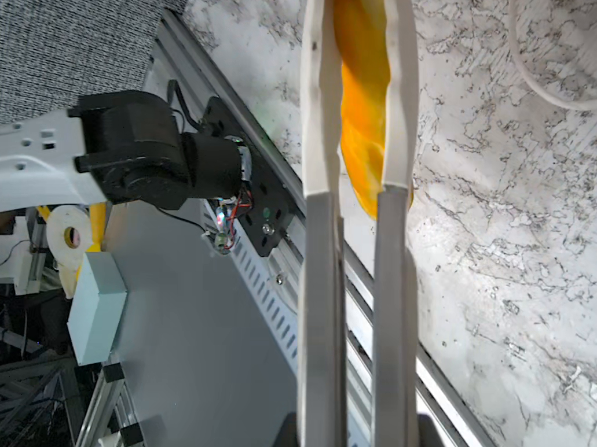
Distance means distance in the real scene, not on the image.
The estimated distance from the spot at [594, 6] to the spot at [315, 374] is 9.7 in.
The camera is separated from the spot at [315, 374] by 2.9 in.
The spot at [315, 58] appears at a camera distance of 3.6 in.
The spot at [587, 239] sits 7.7 in from the camera.
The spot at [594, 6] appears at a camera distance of 7.6 in.
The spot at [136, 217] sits 27.1 in from the camera.
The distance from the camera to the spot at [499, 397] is 9.3 in.
